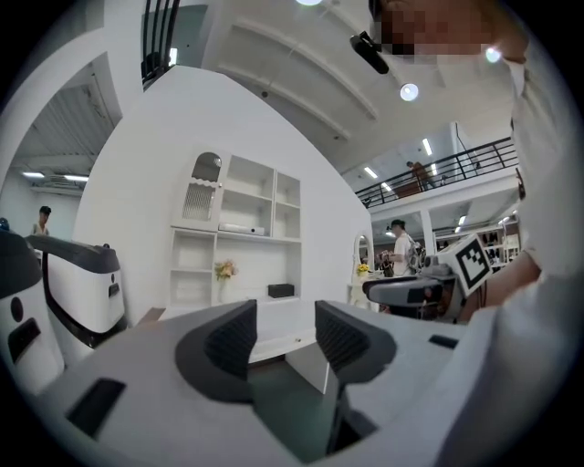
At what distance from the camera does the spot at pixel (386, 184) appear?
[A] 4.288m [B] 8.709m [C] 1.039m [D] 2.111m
[A]
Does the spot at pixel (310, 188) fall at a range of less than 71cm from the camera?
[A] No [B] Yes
[A]
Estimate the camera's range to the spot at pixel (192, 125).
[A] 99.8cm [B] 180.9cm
[A]
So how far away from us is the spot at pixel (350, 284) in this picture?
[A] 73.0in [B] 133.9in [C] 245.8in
[A]
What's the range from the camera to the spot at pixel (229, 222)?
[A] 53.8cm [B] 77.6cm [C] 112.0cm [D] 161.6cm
[C]
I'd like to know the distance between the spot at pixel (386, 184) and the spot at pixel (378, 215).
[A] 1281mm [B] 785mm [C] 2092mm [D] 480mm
[A]
